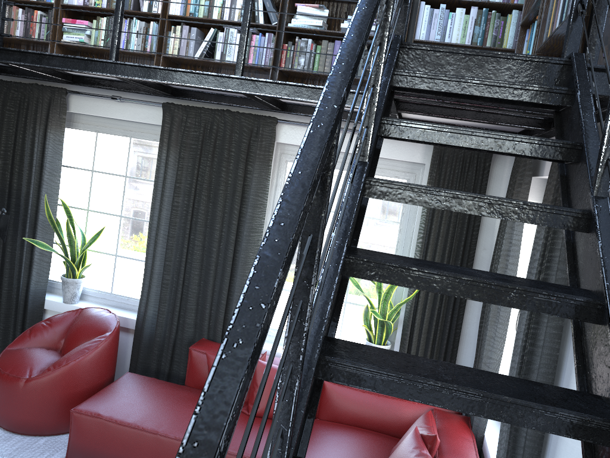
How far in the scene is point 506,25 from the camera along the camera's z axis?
3.43 m

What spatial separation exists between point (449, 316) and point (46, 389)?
2.78 meters

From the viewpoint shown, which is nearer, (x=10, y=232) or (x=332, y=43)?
(x=332, y=43)

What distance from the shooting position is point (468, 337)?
3.83m

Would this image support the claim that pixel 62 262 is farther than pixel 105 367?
Yes

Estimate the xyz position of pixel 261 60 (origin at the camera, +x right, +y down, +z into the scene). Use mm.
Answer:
(-309, -1053, 3780)

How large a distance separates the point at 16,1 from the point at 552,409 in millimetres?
4678

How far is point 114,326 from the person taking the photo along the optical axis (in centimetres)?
391

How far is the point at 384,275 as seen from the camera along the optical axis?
1.18m

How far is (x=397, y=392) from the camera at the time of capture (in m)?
1.00

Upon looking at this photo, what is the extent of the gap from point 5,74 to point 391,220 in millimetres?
3417

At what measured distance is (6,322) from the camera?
451 centimetres

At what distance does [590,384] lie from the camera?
1.09 meters

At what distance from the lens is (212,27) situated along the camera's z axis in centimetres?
406

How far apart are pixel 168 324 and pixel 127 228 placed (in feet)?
3.00

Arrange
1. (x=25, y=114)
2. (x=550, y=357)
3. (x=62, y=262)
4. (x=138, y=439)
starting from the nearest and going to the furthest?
(x=550, y=357) < (x=138, y=439) < (x=25, y=114) < (x=62, y=262)

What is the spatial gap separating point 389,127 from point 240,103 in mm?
2690

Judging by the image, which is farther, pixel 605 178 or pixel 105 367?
pixel 105 367

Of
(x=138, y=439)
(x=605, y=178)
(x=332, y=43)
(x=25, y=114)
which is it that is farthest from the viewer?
(x=25, y=114)

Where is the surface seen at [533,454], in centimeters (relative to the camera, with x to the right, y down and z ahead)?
(95, 102, 219)

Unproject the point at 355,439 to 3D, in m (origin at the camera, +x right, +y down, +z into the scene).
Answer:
(0.32, 1.47, 3.35)

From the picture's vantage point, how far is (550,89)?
5.20 ft

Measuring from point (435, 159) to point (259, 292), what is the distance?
3.34 meters
